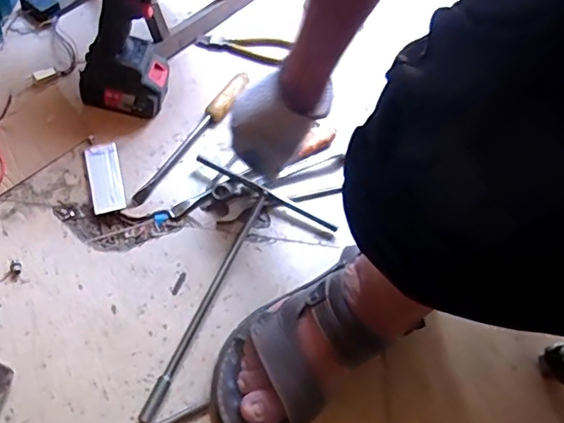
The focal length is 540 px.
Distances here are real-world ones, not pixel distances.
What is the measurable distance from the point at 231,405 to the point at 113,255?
0.215 meters

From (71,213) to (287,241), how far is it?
271 millimetres

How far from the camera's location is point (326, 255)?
685 mm

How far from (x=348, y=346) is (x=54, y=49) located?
58.7 cm

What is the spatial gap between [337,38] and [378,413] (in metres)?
0.401

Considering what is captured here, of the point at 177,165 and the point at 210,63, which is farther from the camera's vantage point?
the point at 210,63

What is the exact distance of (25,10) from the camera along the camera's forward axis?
0.752 m

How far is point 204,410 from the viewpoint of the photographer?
569mm

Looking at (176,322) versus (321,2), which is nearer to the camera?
(321,2)

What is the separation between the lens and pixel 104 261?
61.4 centimetres

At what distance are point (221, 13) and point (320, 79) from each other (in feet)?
1.207

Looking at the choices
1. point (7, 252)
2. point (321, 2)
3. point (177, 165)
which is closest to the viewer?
point (321, 2)

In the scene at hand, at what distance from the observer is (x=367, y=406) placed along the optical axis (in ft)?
2.050

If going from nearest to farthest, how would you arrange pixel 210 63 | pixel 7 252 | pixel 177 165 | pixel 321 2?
1. pixel 321 2
2. pixel 7 252
3. pixel 177 165
4. pixel 210 63

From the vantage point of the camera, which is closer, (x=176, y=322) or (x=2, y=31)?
(x=176, y=322)

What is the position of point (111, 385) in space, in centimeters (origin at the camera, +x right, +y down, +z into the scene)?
(-18.0, 18.3, 55.6)

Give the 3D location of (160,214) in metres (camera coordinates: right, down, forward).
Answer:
(-0.154, 0.004, 0.661)

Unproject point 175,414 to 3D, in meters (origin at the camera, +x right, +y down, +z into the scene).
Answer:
(-0.112, 0.207, 0.558)

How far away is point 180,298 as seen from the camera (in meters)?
0.616

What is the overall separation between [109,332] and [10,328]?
108mm

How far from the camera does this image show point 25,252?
0.592 meters

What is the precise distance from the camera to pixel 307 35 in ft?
1.747

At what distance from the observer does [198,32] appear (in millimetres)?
813
